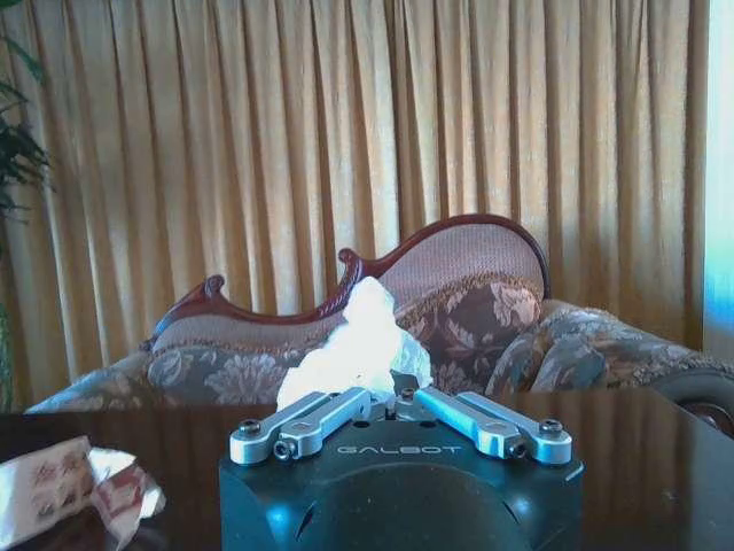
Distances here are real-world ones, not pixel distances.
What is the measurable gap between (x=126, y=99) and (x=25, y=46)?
0.558m

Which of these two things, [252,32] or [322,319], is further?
[252,32]

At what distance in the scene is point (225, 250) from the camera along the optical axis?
7.872 ft

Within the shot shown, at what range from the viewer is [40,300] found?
2467 millimetres

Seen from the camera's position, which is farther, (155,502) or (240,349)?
(240,349)

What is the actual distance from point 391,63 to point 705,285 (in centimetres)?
176.9

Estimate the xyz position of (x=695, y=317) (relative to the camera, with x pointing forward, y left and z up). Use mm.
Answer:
(2307, -1727, -202)

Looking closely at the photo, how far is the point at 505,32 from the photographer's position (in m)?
2.253

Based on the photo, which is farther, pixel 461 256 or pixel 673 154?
pixel 673 154

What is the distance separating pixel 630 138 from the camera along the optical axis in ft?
7.514

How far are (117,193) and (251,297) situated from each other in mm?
910

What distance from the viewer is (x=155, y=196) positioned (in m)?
2.390

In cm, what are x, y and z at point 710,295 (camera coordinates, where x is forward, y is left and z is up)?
(190.5, -149.0, -7.4)

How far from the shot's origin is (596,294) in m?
2.365

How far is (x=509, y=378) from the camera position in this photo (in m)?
1.224

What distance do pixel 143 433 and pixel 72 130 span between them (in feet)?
7.743

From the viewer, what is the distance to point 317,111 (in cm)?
230.3

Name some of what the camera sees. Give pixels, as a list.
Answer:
- tissue (359, 343)
